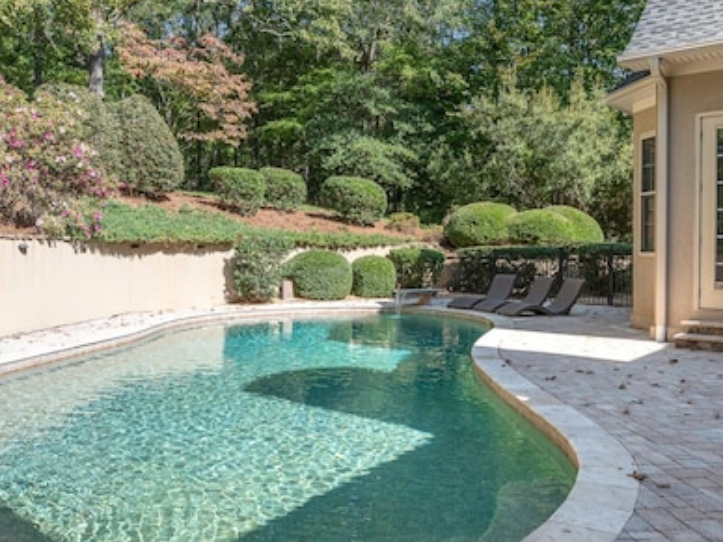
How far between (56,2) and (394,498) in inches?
651

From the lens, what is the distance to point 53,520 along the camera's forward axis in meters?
3.79

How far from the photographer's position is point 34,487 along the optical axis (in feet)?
14.0

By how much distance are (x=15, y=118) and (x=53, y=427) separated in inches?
271

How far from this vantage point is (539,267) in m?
16.4

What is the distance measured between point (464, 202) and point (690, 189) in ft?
45.3

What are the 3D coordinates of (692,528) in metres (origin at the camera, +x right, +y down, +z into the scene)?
(1.59, 1.25, 3.31)

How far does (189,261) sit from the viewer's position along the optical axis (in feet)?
47.2

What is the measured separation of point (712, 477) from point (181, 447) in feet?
12.3

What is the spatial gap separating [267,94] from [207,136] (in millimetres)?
5612

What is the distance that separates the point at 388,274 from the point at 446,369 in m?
8.22

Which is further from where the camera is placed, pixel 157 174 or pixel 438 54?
pixel 438 54

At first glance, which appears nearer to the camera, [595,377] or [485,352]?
[595,377]

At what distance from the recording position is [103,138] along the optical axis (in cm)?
1459

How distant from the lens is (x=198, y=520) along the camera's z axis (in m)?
3.88

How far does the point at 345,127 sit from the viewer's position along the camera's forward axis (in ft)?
76.8

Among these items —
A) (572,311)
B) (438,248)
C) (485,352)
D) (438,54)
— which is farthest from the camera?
(438,54)

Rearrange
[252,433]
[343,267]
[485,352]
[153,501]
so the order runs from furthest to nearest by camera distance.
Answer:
[343,267]
[485,352]
[252,433]
[153,501]

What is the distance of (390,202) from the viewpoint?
2615 centimetres

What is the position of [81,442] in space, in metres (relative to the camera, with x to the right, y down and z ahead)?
(-2.37, 1.45, 5.23)

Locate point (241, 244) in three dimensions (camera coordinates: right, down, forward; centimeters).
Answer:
(-283, -61, 1480)

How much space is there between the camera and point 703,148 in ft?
29.2

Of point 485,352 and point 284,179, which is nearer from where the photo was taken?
point 485,352
